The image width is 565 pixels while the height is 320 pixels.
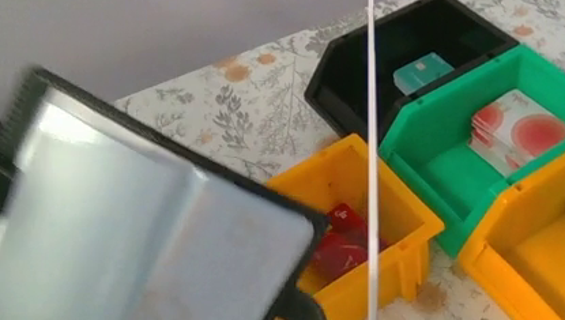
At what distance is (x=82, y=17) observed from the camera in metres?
0.676

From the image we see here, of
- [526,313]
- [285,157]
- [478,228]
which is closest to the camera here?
[526,313]

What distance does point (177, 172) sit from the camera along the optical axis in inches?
9.03

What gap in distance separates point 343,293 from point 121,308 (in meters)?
0.190

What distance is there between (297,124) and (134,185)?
399 millimetres

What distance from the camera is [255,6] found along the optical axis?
73.9cm

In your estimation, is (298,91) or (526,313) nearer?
(526,313)

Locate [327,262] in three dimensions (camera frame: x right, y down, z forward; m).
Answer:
(0.038, 0.083, 0.477)

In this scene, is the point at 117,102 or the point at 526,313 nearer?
the point at 526,313

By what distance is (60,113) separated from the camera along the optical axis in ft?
0.780

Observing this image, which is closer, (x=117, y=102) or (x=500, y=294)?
(x=500, y=294)

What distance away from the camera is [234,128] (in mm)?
634

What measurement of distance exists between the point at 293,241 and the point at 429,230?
0.204 metres

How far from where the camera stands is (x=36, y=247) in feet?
0.790

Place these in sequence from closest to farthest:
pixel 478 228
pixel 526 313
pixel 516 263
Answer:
pixel 526 313, pixel 478 228, pixel 516 263

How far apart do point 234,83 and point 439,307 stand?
1.165 feet

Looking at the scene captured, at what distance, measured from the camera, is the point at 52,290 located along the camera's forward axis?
24.1 centimetres

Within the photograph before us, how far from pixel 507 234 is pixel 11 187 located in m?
0.348

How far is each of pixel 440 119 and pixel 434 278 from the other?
0.144 metres

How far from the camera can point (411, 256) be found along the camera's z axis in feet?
1.346

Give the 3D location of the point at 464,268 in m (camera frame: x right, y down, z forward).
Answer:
(0.141, 0.085, 0.438)

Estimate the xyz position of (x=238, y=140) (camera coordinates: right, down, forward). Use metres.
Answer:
(-0.043, -0.020, 0.621)

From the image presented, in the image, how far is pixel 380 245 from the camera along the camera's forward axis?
48.1cm
